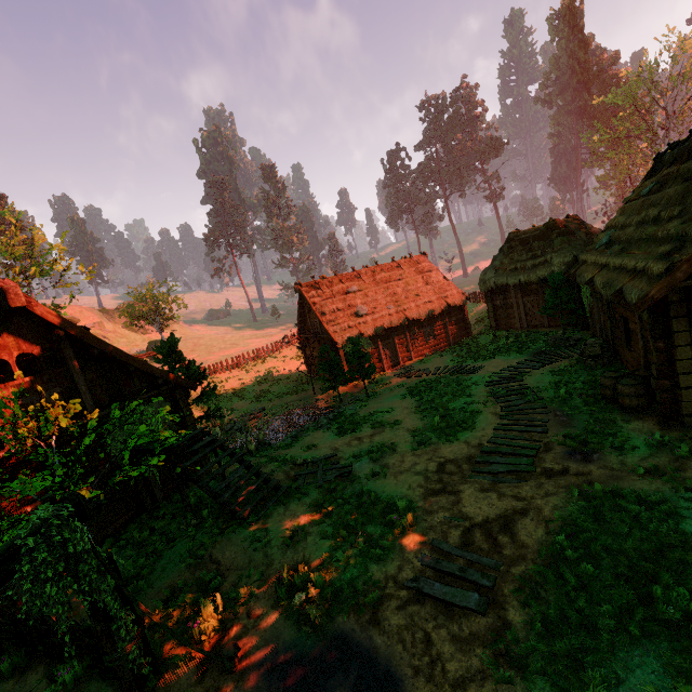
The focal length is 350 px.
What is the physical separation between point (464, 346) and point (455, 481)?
16.4 m

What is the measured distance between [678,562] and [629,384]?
5.96 metres

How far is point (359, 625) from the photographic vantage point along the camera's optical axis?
5.88m

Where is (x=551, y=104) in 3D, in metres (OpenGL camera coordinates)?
(39.55, 46.40, -66.44)

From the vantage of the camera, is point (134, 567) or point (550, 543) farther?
point (134, 567)

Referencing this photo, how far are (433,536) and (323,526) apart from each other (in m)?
2.73

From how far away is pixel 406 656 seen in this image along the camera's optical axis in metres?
5.23

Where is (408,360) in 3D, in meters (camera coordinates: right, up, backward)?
(4.82, -1.13, -26.83)

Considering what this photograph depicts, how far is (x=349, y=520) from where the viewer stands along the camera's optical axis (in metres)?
8.38

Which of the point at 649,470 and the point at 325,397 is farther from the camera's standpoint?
the point at 325,397

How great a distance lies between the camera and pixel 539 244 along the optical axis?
2178cm

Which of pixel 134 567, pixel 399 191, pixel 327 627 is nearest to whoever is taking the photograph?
pixel 327 627

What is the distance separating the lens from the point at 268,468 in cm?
1264

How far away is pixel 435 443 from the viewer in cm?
1148

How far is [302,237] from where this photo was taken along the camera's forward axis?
258ft

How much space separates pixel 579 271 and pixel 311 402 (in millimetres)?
17184

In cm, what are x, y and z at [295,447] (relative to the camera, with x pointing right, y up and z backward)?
(-222, -446, -1525)

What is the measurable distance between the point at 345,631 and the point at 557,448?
7175 millimetres

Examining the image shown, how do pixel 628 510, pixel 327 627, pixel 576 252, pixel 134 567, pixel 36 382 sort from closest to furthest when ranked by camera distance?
pixel 327 627 → pixel 628 510 → pixel 134 567 → pixel 36 382 → pixel 576 252

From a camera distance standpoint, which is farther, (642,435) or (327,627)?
(642,435)

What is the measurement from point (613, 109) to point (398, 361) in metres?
73.6

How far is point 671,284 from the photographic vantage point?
844 centimetres

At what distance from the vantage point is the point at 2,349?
372 inches
